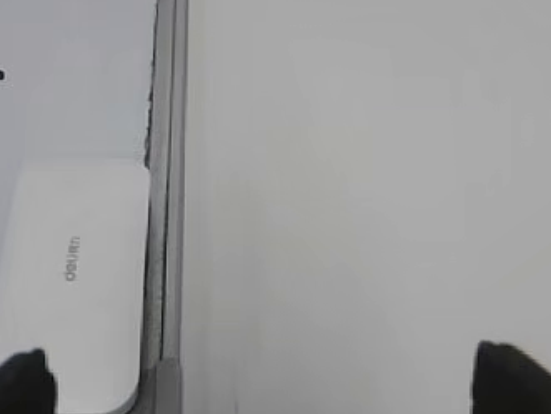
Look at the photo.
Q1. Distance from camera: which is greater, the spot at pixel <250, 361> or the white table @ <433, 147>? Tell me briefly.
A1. The white table @ <433, 147> is farther.

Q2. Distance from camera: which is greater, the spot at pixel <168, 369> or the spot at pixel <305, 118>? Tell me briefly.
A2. The spot at pixel <305, 118> is farther.

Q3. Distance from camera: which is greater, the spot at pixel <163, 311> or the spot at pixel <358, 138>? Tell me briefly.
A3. The spot at pixel <358, 138> is farther.

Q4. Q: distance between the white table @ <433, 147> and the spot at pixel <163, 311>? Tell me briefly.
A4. They're about 18.6 centimeters apart.

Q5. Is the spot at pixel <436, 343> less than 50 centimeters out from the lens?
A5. Yes

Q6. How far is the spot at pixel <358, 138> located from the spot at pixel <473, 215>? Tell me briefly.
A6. Estimated: 7.7 centimeters.

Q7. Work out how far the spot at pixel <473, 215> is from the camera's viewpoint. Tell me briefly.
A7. Maybe 43.2 centimeters.

